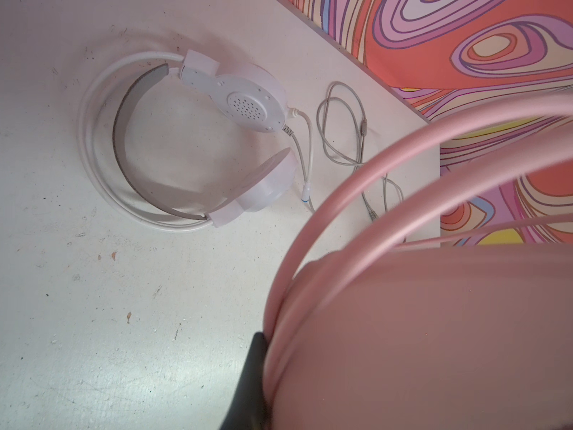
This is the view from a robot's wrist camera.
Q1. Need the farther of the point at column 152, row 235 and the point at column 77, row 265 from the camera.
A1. The point at column 152, row 235.

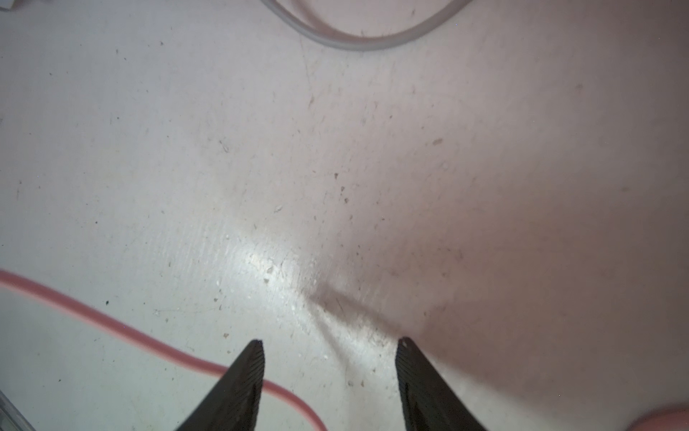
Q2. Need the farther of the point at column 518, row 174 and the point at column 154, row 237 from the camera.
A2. The point at column 154, row 237.

